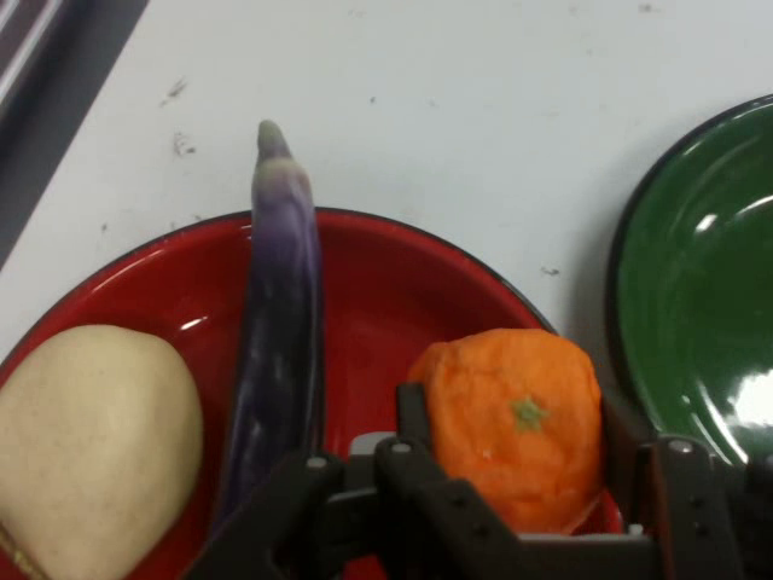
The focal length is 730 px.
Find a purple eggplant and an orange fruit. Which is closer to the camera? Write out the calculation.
Purple eggplant: pixel (284, 302), depth ≈ 26.2 cm
Orange fruit: pixel (513, 422), depth ≈ 16.1 cm
Compare the depths: 16.1 < 26.2
Closer to the camera: orange fruit
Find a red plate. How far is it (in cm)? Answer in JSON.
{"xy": [399, 279], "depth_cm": 30.0}
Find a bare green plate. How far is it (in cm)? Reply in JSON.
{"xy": [699, 302], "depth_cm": 30.2}
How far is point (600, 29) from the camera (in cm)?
37.3
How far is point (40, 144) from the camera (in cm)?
37.2
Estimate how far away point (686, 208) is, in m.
0.305
